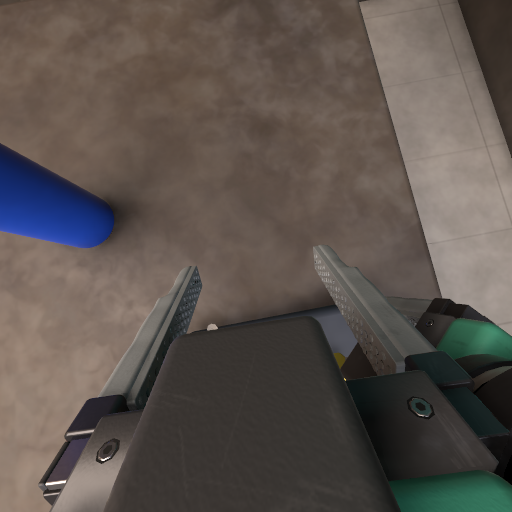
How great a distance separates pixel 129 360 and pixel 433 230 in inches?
52.31

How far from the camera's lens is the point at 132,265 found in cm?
30.9

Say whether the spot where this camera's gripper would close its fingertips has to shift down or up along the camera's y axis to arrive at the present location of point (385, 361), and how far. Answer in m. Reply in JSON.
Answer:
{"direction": "down", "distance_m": 0.027}

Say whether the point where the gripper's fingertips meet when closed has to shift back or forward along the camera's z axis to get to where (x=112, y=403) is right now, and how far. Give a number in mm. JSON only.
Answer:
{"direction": "back", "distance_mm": 97}

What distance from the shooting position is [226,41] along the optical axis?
0.347m

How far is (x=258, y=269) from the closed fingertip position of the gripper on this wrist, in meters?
0.138

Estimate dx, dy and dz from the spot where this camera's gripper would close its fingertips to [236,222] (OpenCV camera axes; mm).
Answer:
(-26, -51, 145)

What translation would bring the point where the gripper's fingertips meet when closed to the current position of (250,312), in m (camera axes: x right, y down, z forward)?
(-0.007, 0.063, 0.131)

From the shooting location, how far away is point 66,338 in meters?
0.299

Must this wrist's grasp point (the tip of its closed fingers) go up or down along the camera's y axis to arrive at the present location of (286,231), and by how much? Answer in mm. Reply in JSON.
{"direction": "up", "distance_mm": 39}

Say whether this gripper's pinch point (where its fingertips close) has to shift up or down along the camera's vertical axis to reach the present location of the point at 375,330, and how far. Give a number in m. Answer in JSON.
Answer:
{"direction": "down", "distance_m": 0.019}

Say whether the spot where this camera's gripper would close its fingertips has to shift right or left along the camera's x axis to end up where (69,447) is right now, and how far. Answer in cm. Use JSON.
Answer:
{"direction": "left", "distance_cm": 4.9}

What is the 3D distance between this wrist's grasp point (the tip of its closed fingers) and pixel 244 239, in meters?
0.146

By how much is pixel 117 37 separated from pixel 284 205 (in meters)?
0.350

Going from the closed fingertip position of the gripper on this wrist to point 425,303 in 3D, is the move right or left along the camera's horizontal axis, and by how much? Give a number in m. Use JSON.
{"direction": "right", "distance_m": 0.108}

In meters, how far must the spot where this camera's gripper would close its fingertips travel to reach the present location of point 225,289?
0.144

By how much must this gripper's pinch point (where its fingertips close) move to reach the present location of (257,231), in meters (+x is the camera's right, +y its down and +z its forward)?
(0.002, -0.039, 0.143)

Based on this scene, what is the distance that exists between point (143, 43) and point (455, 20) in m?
1.721

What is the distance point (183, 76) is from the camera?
0.341 meters

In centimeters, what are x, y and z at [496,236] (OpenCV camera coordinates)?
(108.7, -8.8, 108.6)
